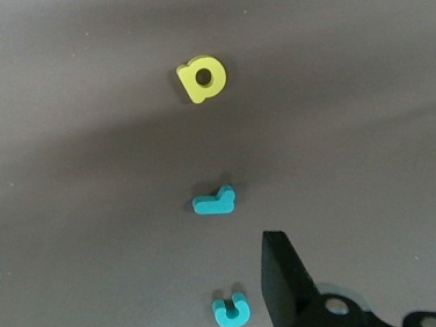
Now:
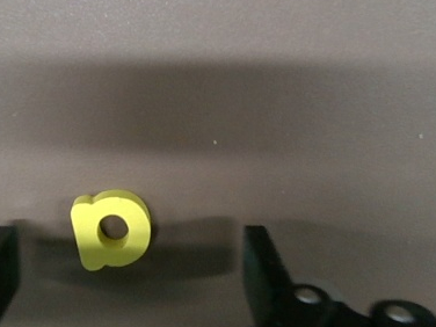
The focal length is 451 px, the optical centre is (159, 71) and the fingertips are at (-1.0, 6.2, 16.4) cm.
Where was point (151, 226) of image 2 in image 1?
[224, 69]
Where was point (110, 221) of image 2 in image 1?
[201, 74]
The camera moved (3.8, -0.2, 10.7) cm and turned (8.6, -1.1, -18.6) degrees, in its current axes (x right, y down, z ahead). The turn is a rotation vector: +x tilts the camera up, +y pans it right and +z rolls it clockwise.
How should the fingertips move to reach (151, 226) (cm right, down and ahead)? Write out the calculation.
Same point in image 1: (224, 69)
Lens distortion: small
Corrected for the turn = (224, 69) rotated by (-8.6, 1.1, 18.6) degrees = (220, 159)
Disparity in x = 220 - 151 = 69 px
Pixels from centre = 220 - 159 = 61 px
Depth = (focal length × move right - pixels from centre × move ahead) / disparity = (451 × 3.8 - 61 × 10.7) / 69 = (1713.8 - 652.7) / 69 = 1061.1 / 69 = 15.4 cm
Right of the camera = (x - centre x) × depth / focal length = (151 - 159) × 15.4 / 451 = -0.3 cm
Down from the camera = (y - centre y) × depth / focal length = (226 - 71) × 15.4 / 451 = 5.3 cm
From the fingertips = (right, down, depth) - fingertips = (-0.3, 5.3, 15.4) - (-1.0, 6.2, 16.4) = (0.7, -0.9, -1.0) cm
Is that point where the fingertips would close? yes
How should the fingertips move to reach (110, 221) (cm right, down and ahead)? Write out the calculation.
Same point in image 1: (201, 74)
Lens distortion: small
Corrected for the turn = (201, 74) rotated by (-8.6, 1.1, 18.6) degrees = (196, 156)
Disparity in x = 196 - 110 = 86 px
Pixels from centre = 196 - 159 = 37 px
Depth = (focal length × move right - pixels from centre × move ahead) / disparity = (451 × 3.8 - 37 × 10.7) / 86 = (1713.8 - 395.9) / 86 = 1317.9 / 86 = 15.3 cm
Right of the camera = (x - centre x) × depth / focal length = (110 - 159) × 15.3 / 451 = -1.7 cm
Down from the camera = (y - centre y) × depth / focal length = (221 - 71) × 15.3 / 451 = 5.1 cm
From the fingertips = (right, down, depth) - fingertips = (-1.7, 5.1, 15.3) - (-1.0, 6.2, 16.4) = (-0.7, -1.1, -1.1) cm
Is that point where the fingertips would close? maybe
